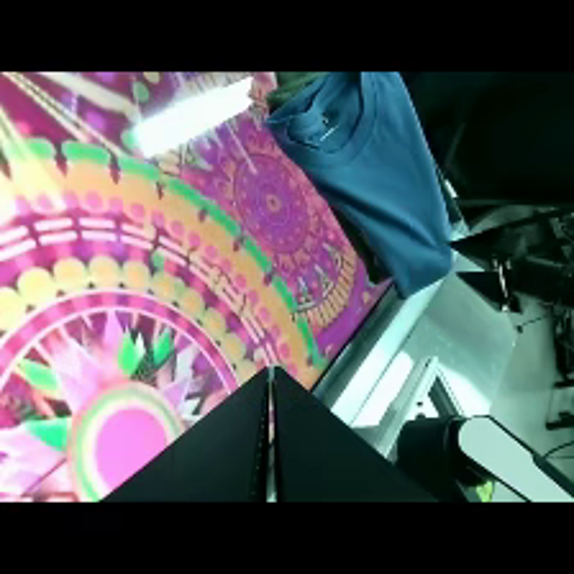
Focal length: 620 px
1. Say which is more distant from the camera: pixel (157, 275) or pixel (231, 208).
pixel (231, 208)
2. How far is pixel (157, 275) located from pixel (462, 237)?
74.4cm
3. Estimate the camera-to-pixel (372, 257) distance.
91.4cm
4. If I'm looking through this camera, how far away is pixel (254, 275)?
75.6cm
